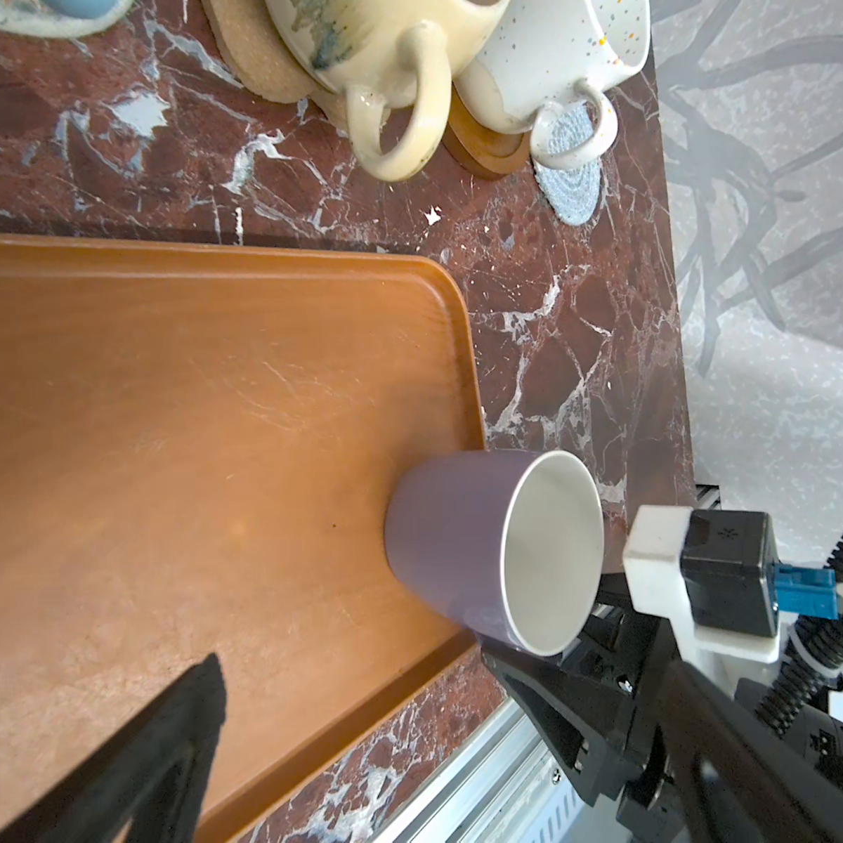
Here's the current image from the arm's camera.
How far away from the fingertips is the lavender cup at pixel (492, 516)?
Estimated at 4.5 in.
to reach the white cup at pixel (562, 50) the gripper should move how much each direction in its frame
Travel 2.7 in right, 5.5 in up and 9.5 in forward.
